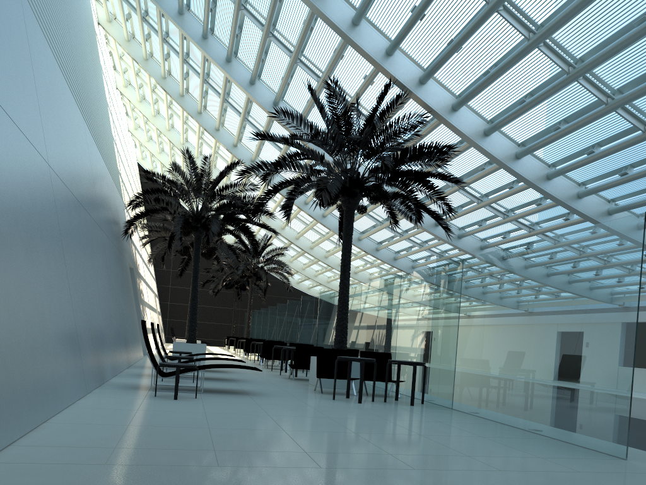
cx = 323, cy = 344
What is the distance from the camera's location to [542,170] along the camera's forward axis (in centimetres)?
1320

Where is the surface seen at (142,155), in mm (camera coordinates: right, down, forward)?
(-12770, -13360, 38860)

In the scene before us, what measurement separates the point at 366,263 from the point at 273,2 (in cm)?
1598

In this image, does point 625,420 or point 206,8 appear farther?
point 206,8

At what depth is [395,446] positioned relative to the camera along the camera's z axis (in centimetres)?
567

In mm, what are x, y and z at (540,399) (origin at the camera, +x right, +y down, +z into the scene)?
(2895, 723, 7305)

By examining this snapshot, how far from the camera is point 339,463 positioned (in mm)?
4653

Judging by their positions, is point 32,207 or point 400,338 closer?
point 32,207

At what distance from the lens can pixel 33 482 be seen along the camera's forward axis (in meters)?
3.46

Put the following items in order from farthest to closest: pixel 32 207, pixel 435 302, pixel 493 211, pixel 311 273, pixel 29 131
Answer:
pixel 311 273 > pixel 493 211 > pixel 435 302 > pixel 29 131 > pixel 32 207

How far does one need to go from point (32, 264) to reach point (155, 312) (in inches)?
1066

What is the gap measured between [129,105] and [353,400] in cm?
2709

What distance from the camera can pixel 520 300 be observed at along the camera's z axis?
7.90 m

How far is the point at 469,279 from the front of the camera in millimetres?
9381

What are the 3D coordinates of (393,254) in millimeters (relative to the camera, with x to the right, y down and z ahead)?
(3226, -4130, 25227)

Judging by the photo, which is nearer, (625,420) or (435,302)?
(625,420)

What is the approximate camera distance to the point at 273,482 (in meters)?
3.89

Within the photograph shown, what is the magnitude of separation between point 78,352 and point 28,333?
2.42 m

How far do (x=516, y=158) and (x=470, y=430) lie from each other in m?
8.44

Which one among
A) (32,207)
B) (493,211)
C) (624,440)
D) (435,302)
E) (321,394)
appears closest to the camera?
(624,440)

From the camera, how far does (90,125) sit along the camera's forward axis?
13649 millimetres

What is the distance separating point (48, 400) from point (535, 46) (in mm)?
9710

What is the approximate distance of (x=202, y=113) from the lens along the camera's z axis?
23004mm
